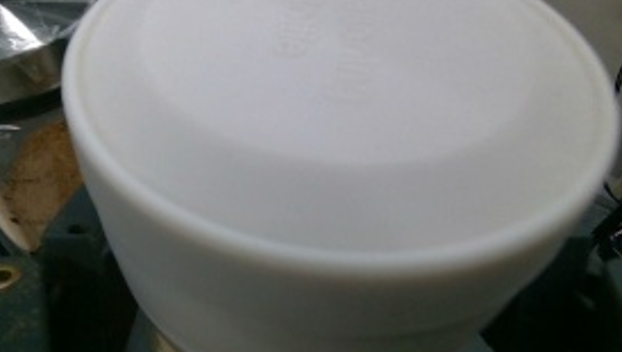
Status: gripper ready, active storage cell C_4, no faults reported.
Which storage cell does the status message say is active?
Storage cell C_4

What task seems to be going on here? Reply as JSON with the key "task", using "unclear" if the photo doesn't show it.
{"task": "unclear"}

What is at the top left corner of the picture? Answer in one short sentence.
It is a shiny, silver-coloured metallic object, only partly in view.

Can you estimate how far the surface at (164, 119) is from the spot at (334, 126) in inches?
Approx. 0.7 inches.

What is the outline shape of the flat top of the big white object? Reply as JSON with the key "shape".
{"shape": "round"}

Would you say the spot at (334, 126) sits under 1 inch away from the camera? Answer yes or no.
No.

